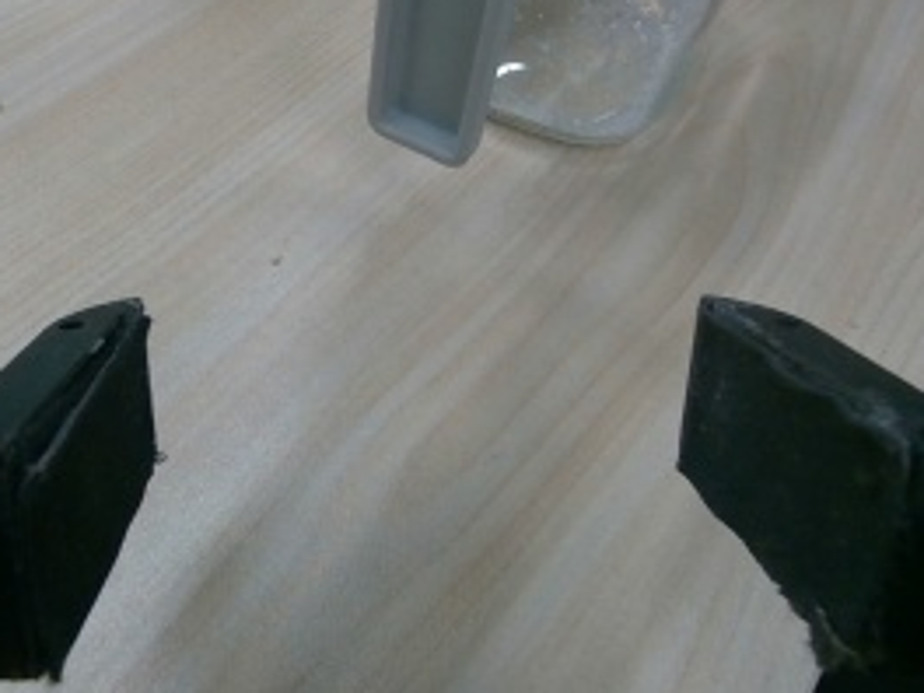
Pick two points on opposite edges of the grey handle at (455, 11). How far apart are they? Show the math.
Actual size ~ 2.3 cm
Edges: (378, 4), (510, 17)
Apparent size = sqrt((510 - 378)**2 + (17 - 4)**2) = 133 px
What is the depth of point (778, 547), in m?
0.079
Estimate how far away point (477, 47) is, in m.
0.127
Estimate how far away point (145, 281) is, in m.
0.155
